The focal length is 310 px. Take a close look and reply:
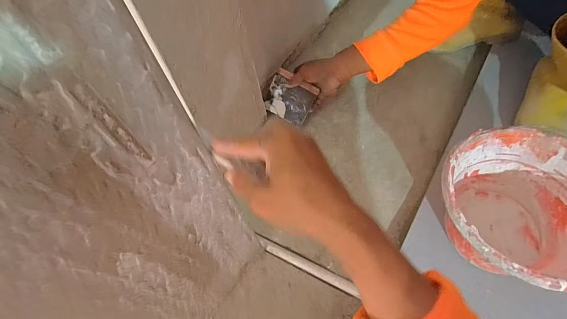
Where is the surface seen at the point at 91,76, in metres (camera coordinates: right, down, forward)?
(-0.110, -0.047, 0.176)

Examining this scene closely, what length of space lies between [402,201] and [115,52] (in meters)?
0.60

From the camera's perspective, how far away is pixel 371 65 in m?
0.66

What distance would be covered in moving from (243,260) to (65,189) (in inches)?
15.54

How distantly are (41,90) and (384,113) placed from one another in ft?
2.38

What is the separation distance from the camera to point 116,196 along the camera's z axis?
9.39 inches

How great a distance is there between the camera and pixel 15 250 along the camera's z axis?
0.640ft

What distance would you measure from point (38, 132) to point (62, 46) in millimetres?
50

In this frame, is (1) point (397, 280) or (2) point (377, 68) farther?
(2) point (377, 68)

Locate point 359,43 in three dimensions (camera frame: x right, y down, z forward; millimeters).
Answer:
(164, -251, 662)

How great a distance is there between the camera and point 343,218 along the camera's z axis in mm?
229

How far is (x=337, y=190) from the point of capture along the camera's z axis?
0.790 ft

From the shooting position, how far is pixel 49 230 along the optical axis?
207mm

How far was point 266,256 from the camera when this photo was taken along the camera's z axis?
24.30 inches

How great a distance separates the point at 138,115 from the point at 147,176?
0.200 ft

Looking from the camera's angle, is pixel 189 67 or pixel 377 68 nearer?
pixel 189 67

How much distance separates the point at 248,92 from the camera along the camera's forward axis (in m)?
0.65

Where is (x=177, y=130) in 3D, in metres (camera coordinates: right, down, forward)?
(-0.087, -0.024, 0.252)

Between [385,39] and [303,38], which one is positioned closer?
[385,39]

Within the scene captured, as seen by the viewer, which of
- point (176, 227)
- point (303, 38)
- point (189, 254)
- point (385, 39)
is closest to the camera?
point (176, 227)

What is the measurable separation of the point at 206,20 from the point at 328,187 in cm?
36.0

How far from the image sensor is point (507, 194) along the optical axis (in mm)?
593

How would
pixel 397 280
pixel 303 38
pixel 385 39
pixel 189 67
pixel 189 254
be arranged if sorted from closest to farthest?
pixel 397 280 < pixel 189 254 < pixel 189 67 < pixel 385 39 < pixel 303 38
